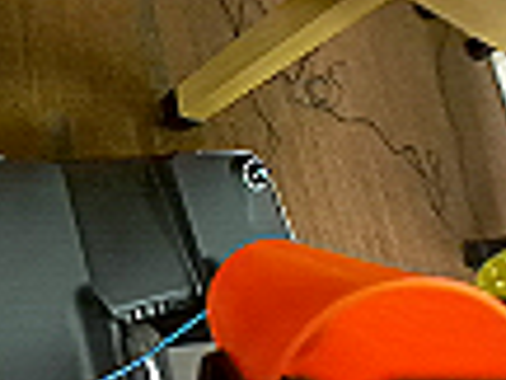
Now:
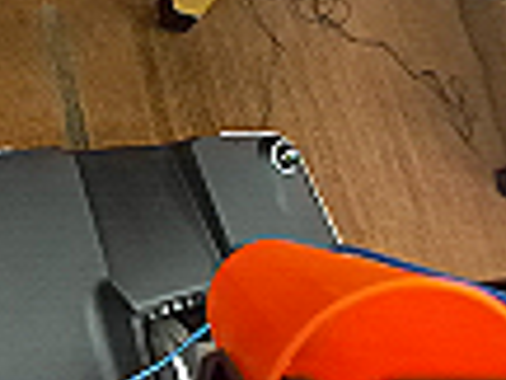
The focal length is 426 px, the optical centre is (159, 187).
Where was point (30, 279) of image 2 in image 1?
[16, 282]
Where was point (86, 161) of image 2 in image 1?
[71, 171]
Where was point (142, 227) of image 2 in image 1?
[121, 236]
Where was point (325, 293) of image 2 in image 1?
on the gripper
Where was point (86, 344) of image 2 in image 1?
[66, 344]
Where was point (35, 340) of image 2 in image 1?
[19, 339]
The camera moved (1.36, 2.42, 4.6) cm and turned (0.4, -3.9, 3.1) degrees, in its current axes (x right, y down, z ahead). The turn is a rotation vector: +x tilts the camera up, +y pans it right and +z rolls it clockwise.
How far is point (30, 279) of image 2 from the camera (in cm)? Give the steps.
In image 1: (16, 282)
Lens distortion: small
With the camera's turn undone = (16, 282) rotated by (-0.4, 3.9, -3.1) degrees = (53, 290)
Shift in x = 53 - 30 = 23 px
Pixels from centre = 53 - 159 = -106 px
Depth = (focal length * move right - pixels from centre * move ahead) / shift = (426 * 1.36 - (-106) * 4.6) / 23 = (579.36 - (-487.6)) / 23 = 1066.96 / 23 = 46.4 cm
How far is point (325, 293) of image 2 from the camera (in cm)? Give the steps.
In image 1: it moves with the camera, so can't triangulate
Depth by eye: about 10.4 cm
